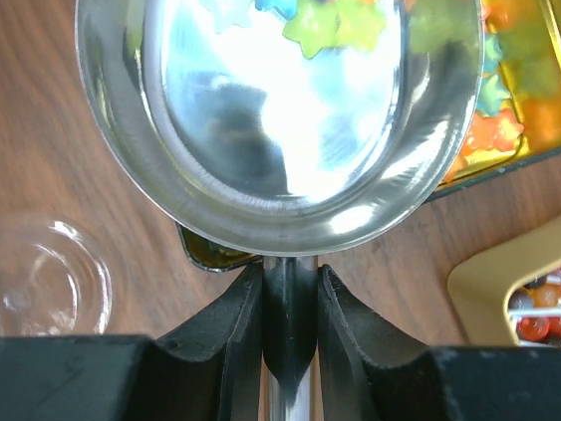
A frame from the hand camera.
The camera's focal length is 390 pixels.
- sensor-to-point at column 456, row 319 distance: 20.1 cm
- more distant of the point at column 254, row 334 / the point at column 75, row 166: The point at column 75, row 166
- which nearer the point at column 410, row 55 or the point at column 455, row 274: The point at column 410, row 55
